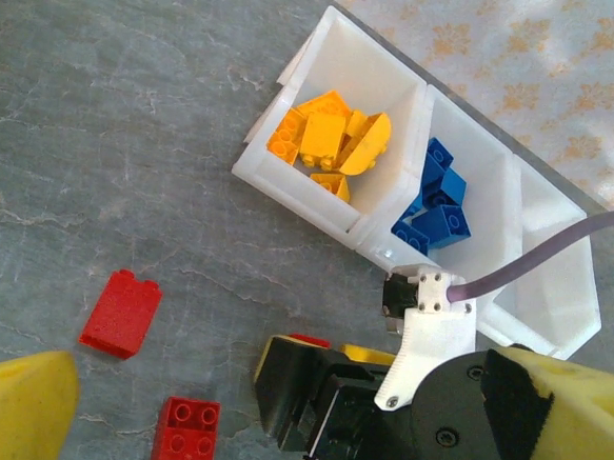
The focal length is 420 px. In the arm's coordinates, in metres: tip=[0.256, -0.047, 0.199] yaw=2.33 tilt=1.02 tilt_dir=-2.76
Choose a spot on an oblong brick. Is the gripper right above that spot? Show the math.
Oblong brick: pixel (121, 313)
Where the gripper would land: (114, 404)
Offset right in the image ~ -0.009 m
Offset up in the image ~ 0.046 m
Image right, in the arm's axes = (cos(yaw), sin(yaw)) = (cos(2.33), sin(2.33)) = (-0.688, 0.725)
Image up, in the arm's axes = (-sin(yaw), cos(yaw)) = (-0.725, -0.688)
Move = offset right * image right + offset up * image up = -0.009 * (-0.688, 0.725) + 0.046 * (-0.725, -0.688) = (-0.027, -0.038) m
Target = tip + move = (0.256, -0.047) + (-0.027, -0.038) = (0.229, -0.085) m
Length of the move = sqrt((-0.027)**2 + (-0.038)**2) = 0.047 m
Lined up (within 0.02 m)? 0.047 >= 0.02, so no
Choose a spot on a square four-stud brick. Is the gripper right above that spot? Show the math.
Square four-stud brick: pixel (184, 436)
Where the gripper would land: (114, 404)
Offset right in the image ~ 0.038 m
Offset up in the image ~ -0.017 m
Image right, in the arm's axes = (cos(yaw), sin(yaw)) = (cos(2.33), sin(2.33)) = (-0.688, 0.725)
Image up, in the arm's axes = (-sin(yaw), cos(yaw)) = (-0.725, -0.688)
Move = offset right * image right + offset up * image up = 0.038 * (-0.688, 0.725) + (-0.017) * (-0.725, -0.688) = (-0.014, 0.039) m
Target = tip + move = (0.256, -0.047) + (-0.014, 0.039) = (0.242, -0.008) m
Length of the move = sqrt((-0.014)**2 + 0.039**2) = 0.041 m
Lined up (within 0.02 m)? 0.041 >= 0.02, so no
